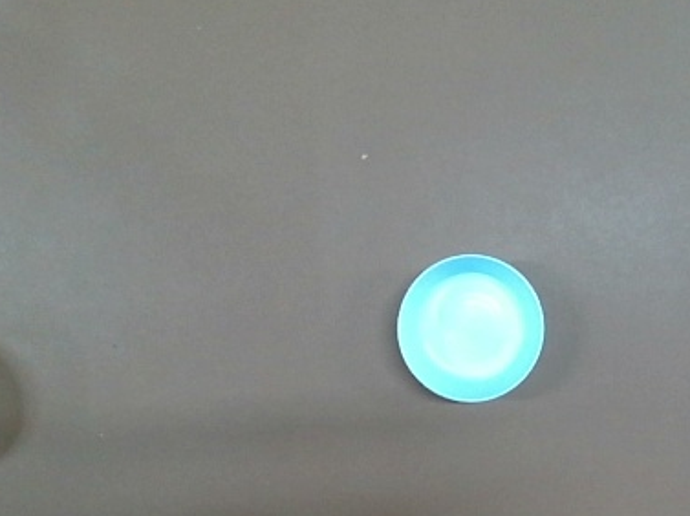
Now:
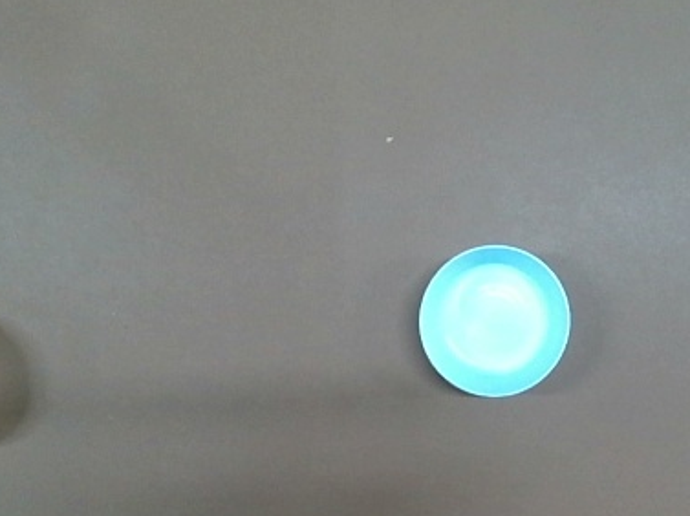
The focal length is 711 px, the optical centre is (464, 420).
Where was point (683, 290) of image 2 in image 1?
[655, 292]
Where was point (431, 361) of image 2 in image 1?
[410, 369]
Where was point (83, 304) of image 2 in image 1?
[72, 325]
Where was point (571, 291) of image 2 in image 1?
[545, 297]
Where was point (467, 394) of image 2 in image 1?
[447, 400]
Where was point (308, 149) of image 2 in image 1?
[286, 168]
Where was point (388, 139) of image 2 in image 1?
[363, 156]
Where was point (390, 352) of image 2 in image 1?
[372, 362]
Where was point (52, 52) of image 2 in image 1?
[37, 84]
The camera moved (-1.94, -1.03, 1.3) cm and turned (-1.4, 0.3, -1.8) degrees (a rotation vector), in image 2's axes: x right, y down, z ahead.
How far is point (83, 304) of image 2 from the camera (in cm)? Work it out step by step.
In image 1: (72, 325)
Lens distortion: small
With the camera's turn undone = (72, 325) rotated by (1.4, -0.3, 1.8) degrees = (69, 295)
Shift in x = 69 - 83 = -14 px
Pixels from centre = 69 - 464 = -395 px
Depth = (focal length * move right - pixels from centre * move ahead) / shift = (711 * (-1.94) - (-395) * 1.3) / (-14) = (-1379.34 - (-513.5)) / (-14) = -865.84 / (-14) = 61.8 cm
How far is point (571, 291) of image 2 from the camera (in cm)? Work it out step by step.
In image 1: (545, 297)
Lens distortion: small
With the camera's turn undone = (545, 297) rotated by (1.4, -0.3, 1.8) degrees = (546, 282)
Shift in x = 546 - 571 = -25 px
Pixels from centre = 546 - 464 = 82 px
Depth = (focal length * move right - pixels from centre * move ahead) / shift = (711 * (-1.94) - 82 * 1.3) / (-25) = (-1379.34 - 106.6) / (-25) = -1485.94 / (-25) = 59.4 cm
